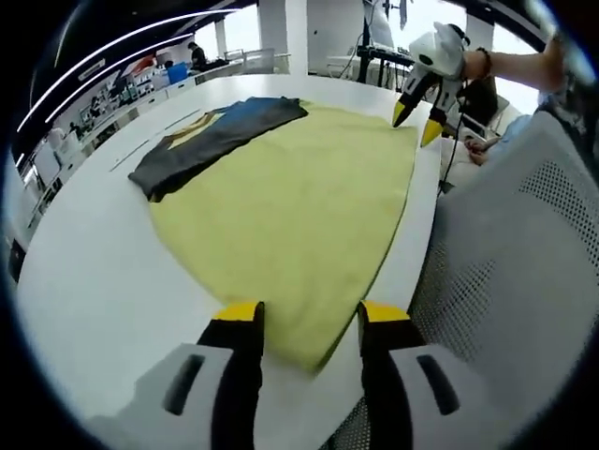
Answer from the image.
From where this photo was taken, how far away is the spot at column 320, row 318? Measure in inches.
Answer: The spot at column 320, row 318 sits about 4.7 in away.
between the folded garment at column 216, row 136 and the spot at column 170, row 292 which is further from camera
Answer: The farther one is the folded garment at column 216, row 136.
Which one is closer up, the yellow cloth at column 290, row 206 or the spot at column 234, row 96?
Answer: That would be the yellow cloth at column 290, row 206.
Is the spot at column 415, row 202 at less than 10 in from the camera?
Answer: Yep.
